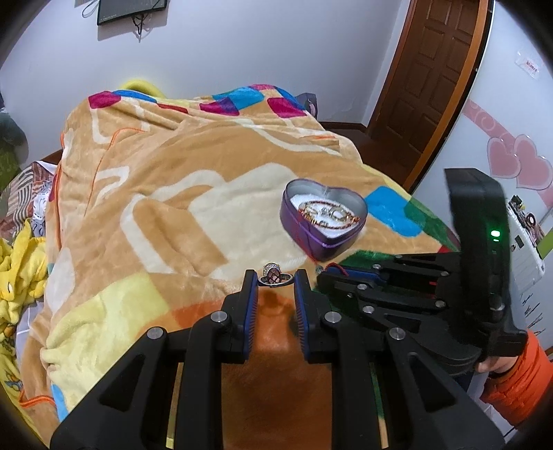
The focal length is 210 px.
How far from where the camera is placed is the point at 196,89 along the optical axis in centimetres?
108.1

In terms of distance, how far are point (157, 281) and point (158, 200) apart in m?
0.126

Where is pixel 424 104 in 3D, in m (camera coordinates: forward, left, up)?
(1.277, -1.263, 1.018)

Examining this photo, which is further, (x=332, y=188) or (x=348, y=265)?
(x=332, y=188)

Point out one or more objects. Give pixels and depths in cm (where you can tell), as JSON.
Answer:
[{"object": "silver ring", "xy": [275, 275]}, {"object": "plush tan blanket", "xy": [180, 194], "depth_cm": 24.0}, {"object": "brown wooden door", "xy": [439, 69]}]

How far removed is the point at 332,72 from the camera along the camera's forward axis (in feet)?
4.568

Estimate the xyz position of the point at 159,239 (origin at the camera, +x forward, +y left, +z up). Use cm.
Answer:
(18.9, 11.7, -1.6)

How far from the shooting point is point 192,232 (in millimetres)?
208

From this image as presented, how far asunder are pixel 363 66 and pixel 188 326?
2.159 meters

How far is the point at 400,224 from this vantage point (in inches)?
10.58

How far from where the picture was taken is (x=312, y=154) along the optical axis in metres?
0.348

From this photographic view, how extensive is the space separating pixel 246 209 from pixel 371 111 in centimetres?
222.1

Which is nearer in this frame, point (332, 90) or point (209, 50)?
point (209, 50)

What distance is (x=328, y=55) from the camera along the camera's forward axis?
1.238m

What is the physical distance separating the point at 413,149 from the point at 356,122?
2.339 feet

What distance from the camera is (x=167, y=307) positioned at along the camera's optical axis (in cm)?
12.7

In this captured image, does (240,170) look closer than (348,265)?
No

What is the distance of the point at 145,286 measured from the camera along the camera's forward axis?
0.424ft
